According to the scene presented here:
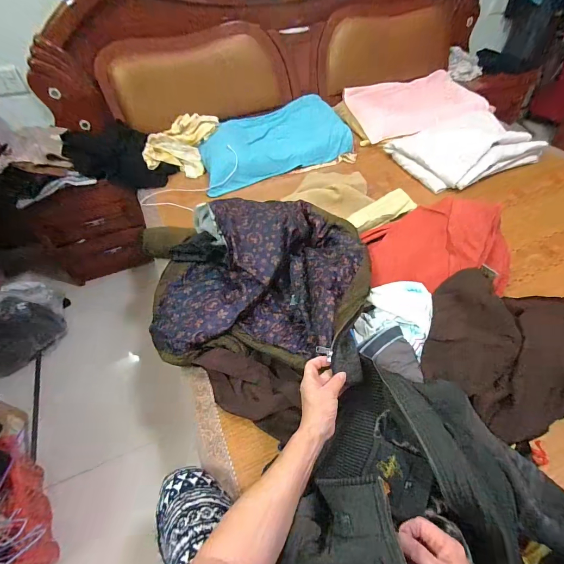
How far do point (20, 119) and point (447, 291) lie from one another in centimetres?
171.1

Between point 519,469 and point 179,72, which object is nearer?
point 519,469

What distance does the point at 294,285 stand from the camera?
81.3cm

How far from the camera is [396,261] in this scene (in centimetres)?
86.2

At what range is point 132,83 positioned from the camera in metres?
1.461

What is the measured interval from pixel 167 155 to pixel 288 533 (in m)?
1.421

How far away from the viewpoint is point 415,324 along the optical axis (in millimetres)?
720

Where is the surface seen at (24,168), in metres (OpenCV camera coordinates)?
(-0.934, -0.408, 1.249)

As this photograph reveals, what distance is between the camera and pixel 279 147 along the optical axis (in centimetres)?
141.6

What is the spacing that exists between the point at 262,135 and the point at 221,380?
1.098 m

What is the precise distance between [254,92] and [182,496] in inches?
67.86

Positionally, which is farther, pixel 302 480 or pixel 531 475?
pixel 531 475

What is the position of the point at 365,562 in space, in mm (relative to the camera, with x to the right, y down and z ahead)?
(90, 299, 312)

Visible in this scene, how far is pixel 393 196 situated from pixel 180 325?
792mm

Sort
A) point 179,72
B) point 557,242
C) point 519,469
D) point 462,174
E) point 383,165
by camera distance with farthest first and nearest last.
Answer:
point 179,72
point 383,165
point 462,174
point 557,242
point 519,469

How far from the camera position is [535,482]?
1.659 feet

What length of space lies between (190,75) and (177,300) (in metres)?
1.198

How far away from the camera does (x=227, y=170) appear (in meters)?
1.360

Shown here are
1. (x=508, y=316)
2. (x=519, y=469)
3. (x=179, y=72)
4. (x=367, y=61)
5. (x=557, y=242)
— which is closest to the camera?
(x=519, y=469)

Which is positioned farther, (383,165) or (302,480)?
(383,165)

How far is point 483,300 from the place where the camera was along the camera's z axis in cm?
69.2

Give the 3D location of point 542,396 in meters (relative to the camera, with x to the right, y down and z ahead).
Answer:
(0.554, 0.245, 0.623)

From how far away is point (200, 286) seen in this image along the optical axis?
2.979 ft
